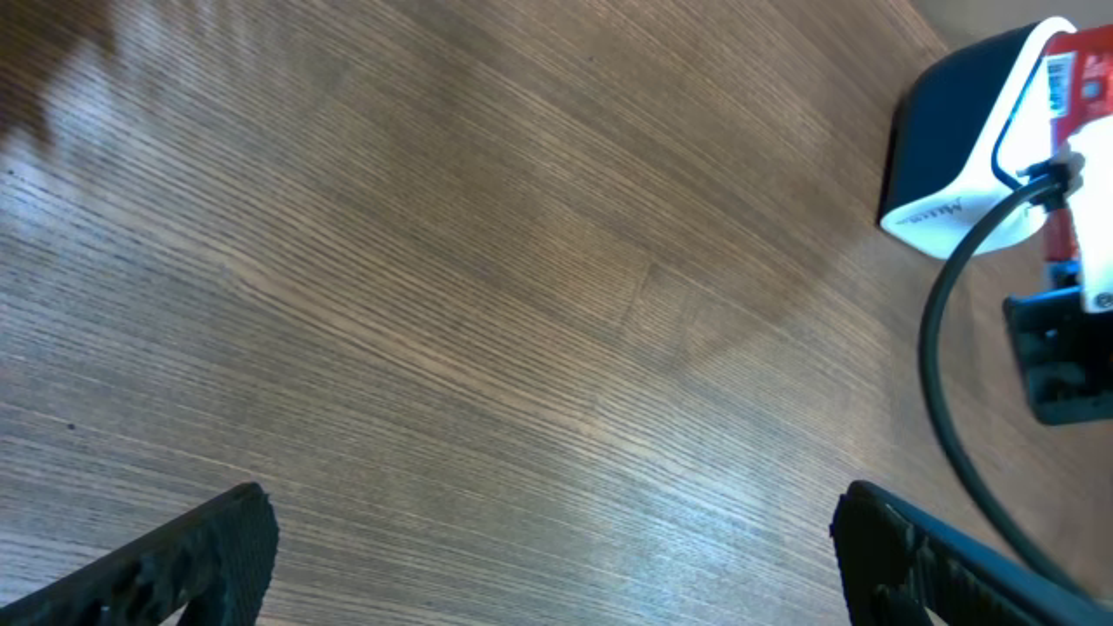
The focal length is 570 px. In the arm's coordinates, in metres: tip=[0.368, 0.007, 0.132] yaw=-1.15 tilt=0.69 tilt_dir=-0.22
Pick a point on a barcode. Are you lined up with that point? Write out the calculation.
Barcode: at (1061, 61)
Where the gripper would land if lowered vertically: (393, 423)
Offset right in the picture ≈ 0.324 m
Offset up in the picture ≈ 0.186 m
Picture right, in the arm's axes = (cos(yaw), sin(yaw)) = (cos(-1.15), sin(-1.15)) = (0.408, -0.913)
Picture up, in the arm's axes = (-sin(yaw), cos(yaw)) = (0.913, 0.408)
Move = offset right · picture right + offset up · picture up = 0.324 · (0.408, -0.913) + 0.186 · (0.913, 0.408) = (0.302, -0.220) m
Goal = tip + move = (0.368, 0.007) + (0.302, -0.220) = (0.670, -0.213) m
Distance to move = √(0.302² + (-0.220)²) = 0.374 m
Lined up (within 0.02 m)? 0.374 ≥ 0.02, so no
